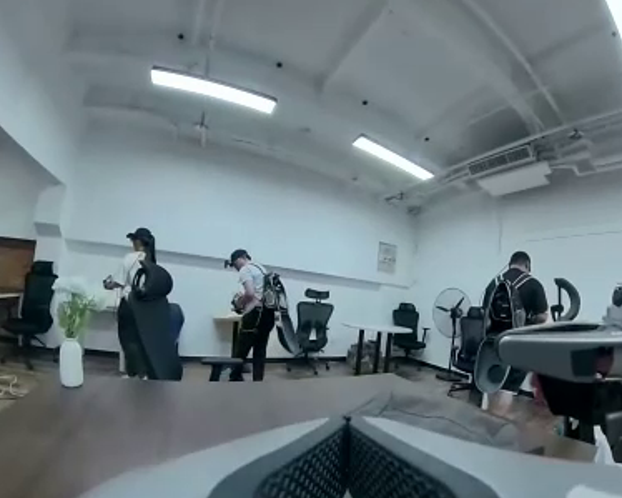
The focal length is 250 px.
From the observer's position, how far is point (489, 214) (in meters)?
3.350

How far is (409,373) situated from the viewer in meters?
3.340

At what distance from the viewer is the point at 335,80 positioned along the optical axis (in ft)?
8.645

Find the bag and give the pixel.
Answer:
[456, 417]

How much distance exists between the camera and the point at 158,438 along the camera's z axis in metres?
0.345

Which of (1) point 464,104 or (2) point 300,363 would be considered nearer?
(1) point 464,104

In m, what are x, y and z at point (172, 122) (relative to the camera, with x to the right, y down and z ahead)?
(-1.867, -1.740, 3.153)

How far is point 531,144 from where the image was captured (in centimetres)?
221.4

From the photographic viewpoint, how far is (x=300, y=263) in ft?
12.647

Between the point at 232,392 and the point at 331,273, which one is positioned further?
the point at 331,273

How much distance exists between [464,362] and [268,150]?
398.7cm

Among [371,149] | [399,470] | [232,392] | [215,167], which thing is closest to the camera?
[399,470]

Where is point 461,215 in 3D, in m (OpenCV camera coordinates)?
(2.521, -0.645, 3.861)

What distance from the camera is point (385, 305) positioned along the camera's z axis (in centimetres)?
433.5

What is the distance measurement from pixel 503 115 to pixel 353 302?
3440 mm

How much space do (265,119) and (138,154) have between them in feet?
5.940

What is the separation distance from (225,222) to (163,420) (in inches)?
131.57

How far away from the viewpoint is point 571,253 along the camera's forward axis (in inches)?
82.77
